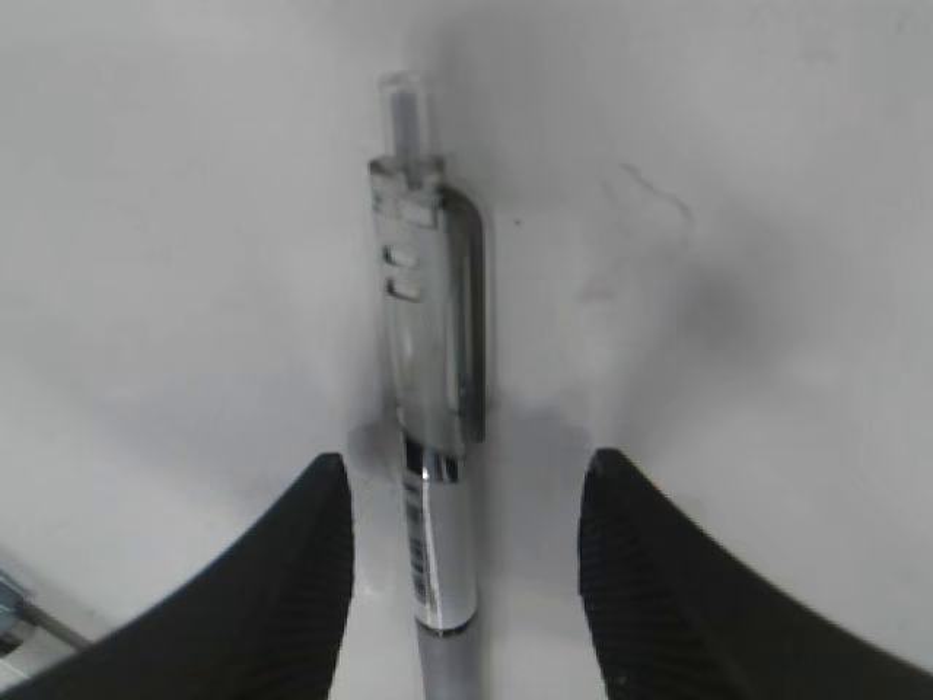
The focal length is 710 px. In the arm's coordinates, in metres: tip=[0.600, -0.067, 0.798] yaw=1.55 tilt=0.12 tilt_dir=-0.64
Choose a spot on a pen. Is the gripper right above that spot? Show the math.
Pen: at (436, 438)
Spot straight below the gripper: (462, 472)
Error right in the image ≈ -0.004 m
Error up in the image ≈ 0.009 m
Image right, in the arm's axes = (cos(yaw), sin(yaw)) = (cos(1.55), sin(1.55)) = (0.021, 1.000)
Image up, in the arm's axes = (-sin(yaw), cos(yaw)) = (-1.000, 0.021)
Move = error right * image right + error up * image up = -0.004 * (0.021, 1.000) + 0.009 * (-1.000, 0.021) = (-0.009, -0.004) m
Goal = tip + move = (0.600, -0.067) + (-0.009, -0.004) = (0.591, -0.071) m
Length of the move = sqrt((-0.009)^2 + (-0.004)^2) = 0.010 m
Lined up (within 0.02 m)? 0.010 < 0.02, so yes
